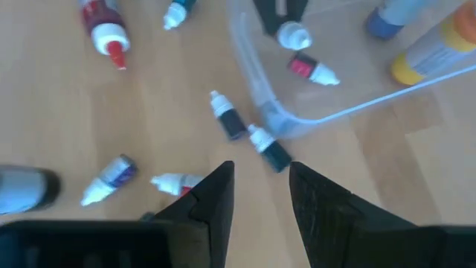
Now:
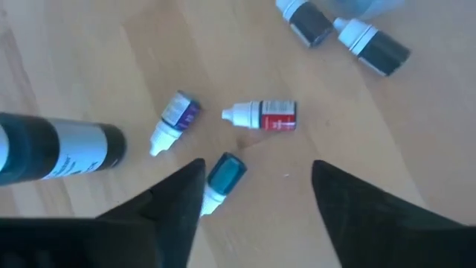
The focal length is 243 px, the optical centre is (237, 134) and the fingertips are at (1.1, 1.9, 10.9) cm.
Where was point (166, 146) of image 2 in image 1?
[97, 198]
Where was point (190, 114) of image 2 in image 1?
[125, 175]
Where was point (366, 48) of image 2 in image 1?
[265, 150]
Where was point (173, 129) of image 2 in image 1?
[107, 186]
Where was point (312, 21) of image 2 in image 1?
[234, 123]
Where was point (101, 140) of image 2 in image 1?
[37, 185]
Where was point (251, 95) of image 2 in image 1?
[179, 168]
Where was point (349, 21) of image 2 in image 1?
[258, 129]
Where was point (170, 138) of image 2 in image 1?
[103, 193]
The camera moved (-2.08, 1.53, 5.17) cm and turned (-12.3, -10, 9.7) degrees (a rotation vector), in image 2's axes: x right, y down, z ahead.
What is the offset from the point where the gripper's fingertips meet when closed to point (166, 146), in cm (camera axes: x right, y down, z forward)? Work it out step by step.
In image 1: (97, 198)
Lens distortion: small, but the shift is too small to rely on once the turn is undone
Estimated depth ≈ 16.6 cm
Right of the camera = (x - centre x) · depth / focal length = (166 - 237) · 16.6 / 243 = -4.9 cm
Down from the camera = (y - centre y) · depth / focal length = (146 - 134) · 16.6 / 243 = 0.8 cm
From the fingertips = (right, down, depth) - fingertips = (-4.9, 0.8, 16.6) - (1.1, 1.9, 10.9) = (-6.0, -1.1, 5.7) cm
Between the fingers? no
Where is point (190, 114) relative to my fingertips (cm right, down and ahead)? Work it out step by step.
In image 1: (125, 175)
Lens distortion: small, but the shift is too small to rely on once the turn is undone
Estimated depth ≈ 16.2 cm
Right of the camera = (x - centre x) · depth / focal length = (190 - 237) · 16.2 / 243 = -3.1 cm
Down from the camera = (y - centre y) · depth / focal length = (114 - 134) · 16.2 / 243 = -1.3 cm
From the fingertips = (right, down, depth) - fingertips = (-3.1, -1.3, 16.2) - (1.1, 1.9, 10.9) = (-4.2, -3.2, 5.3) cm
Between the fingers? no
